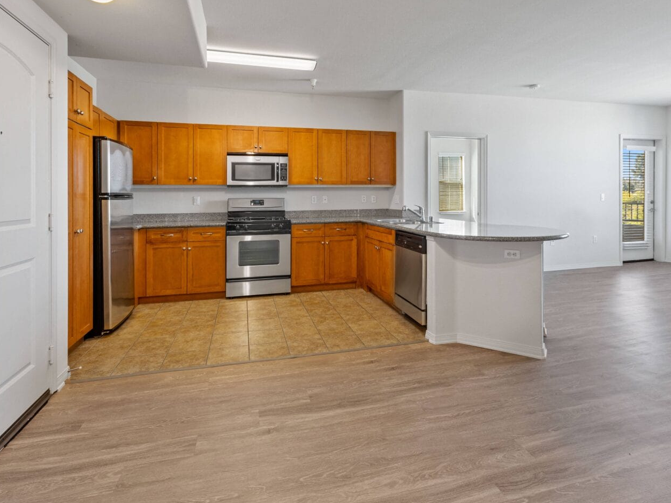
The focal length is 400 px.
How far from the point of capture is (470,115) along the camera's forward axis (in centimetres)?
561

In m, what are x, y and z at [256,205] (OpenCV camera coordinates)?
(-1.03, -0.60, 5.31)

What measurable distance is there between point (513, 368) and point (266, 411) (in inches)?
64.6

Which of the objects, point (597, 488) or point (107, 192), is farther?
point (107, 192)

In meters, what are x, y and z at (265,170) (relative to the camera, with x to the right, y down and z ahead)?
(-0.88, -1.03, 5.14)

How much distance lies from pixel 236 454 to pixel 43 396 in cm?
131

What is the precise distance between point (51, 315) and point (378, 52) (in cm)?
349

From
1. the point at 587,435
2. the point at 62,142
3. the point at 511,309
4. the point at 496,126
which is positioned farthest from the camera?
the point at 496,126

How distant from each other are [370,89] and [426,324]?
3284 mm

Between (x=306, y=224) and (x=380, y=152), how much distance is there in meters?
1.48

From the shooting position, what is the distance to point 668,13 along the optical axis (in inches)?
126

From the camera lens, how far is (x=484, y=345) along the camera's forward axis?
10.2 feet

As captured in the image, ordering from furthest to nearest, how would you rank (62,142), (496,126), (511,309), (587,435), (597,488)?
(496,126)
(511,309)
(62,142)
(587,435)
(597,488)

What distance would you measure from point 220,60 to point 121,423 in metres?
3.41

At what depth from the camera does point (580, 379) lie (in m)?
2.50

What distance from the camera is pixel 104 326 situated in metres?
3.52

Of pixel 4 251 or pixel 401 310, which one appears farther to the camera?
pixel 401 310

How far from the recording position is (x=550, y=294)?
4.67 meters

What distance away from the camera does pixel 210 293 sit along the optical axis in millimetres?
4909

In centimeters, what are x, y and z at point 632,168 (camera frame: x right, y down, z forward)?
(500, -139, 666)

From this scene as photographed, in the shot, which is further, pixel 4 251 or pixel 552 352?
pixel 552 352

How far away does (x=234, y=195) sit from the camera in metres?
5.37

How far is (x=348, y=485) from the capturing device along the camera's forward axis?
1.59m
